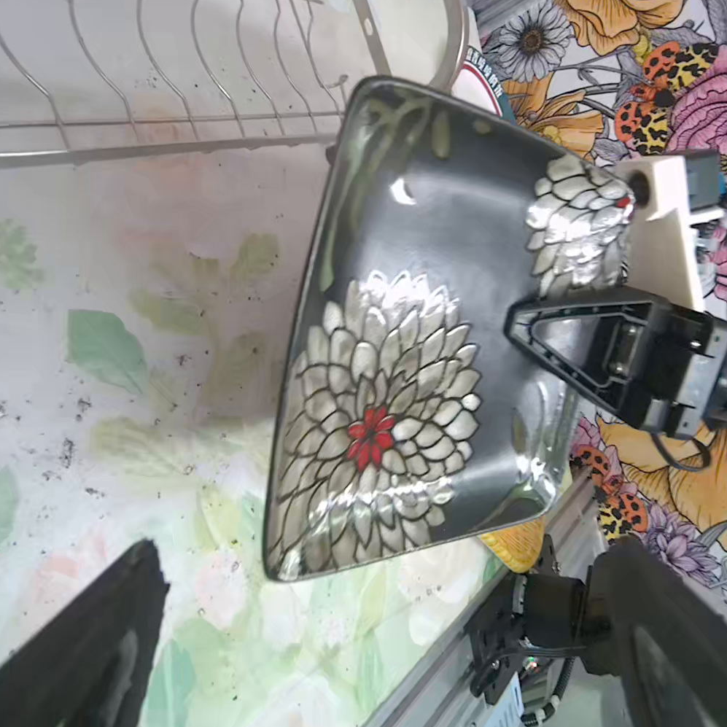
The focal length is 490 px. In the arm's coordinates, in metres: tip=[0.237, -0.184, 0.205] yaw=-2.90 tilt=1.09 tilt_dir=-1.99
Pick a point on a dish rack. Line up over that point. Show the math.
Dish rack: at (43, 16)
Going straight down, the gripper lands at: (41, 507)
Error right in the picture ~ -0.041 m
Error up in the picture ~ 0.231 m
Picture right, in the arm's axes = (cos(yaw), sin(yaw)) = (cos(-2.90), sin(-2.90)) = (-0.971, -0.239)
Picture up, in the arm's axes = (-sin(yaw), cos(yaw)) = (0.239, -0.971)
Move = error right * picture right + error up * picture up = -0.041 * (-0.971, -0.239) + 0.231 * (0.239, -0.971) = (0.095, -0.215) m
New position = tip + move = (0.237, -0.184) + (0.095, -0.215) = (0.332, -0.399) m
Distance to move = sqrt(0.095**2 + (-0.215)**2) = 0.235 m
Lined up before the move (within 0.02 m)? 0.235 >= 0.02, so no
